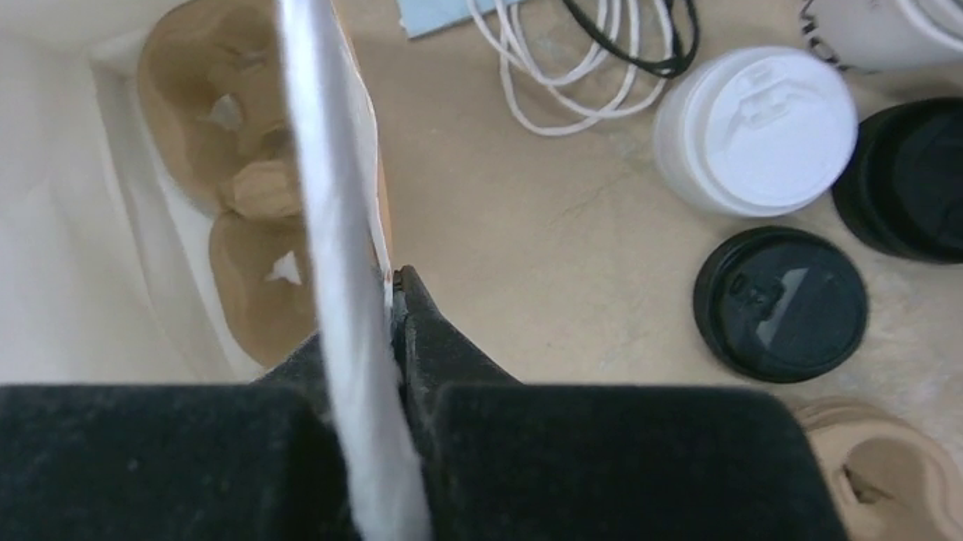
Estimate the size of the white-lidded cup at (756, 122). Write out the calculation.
Physical size: about 8.9 cm
Opposite edges: (756, 46), (756, 217)
Size in pixels = 217 - 46 = 171 px
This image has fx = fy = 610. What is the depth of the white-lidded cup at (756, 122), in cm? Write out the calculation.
Depth = focal length * physical size / size in pixels = 610 * 8.9 / 171 = 31.7 cm
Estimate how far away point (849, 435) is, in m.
0.286
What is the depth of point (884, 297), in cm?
34.9
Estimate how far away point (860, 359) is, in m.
0.352
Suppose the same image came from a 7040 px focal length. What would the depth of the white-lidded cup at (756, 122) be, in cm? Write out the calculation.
Depth = focal length * physical size / size in pixels = 7040 * 8.9 / 171 = 366.4 cm
